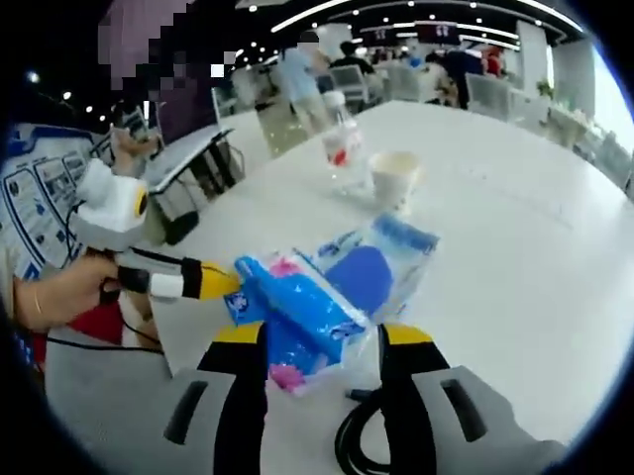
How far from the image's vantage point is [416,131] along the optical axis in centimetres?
51.2

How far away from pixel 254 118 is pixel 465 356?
6.724ft

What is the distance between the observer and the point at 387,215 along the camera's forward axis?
0.972 ft

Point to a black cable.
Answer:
[362,435]

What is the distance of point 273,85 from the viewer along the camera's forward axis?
3914 mm

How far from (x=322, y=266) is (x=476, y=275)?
0.19 m

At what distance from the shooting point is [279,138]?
3.14m

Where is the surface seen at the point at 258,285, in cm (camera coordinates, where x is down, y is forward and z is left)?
(4.7, 18.1, 5.7)

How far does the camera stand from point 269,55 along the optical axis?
3.38 m

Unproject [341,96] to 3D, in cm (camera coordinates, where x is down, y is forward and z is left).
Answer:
(-19.3, 24.9, -2.8)

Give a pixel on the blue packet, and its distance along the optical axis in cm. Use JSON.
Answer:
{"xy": [297, 317], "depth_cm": 16.0}

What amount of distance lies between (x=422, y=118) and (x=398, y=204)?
54.0cm

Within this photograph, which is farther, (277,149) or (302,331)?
(277,149)

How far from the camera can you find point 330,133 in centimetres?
28.5

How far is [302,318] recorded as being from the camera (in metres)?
0.16

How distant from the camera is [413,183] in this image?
254mm

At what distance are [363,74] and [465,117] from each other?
2.11 m

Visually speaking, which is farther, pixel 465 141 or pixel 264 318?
pixel 465 141

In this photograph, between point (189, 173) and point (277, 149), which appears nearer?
point (189, 173)
